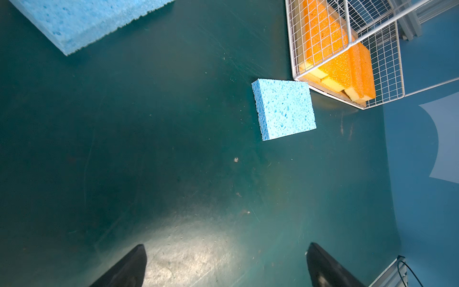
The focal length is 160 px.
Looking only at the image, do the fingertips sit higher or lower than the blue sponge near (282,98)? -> lower
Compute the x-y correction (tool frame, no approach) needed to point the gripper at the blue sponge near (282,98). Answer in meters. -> 0.083 right; 0.055 up
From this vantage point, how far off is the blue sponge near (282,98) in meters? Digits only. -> 0.228
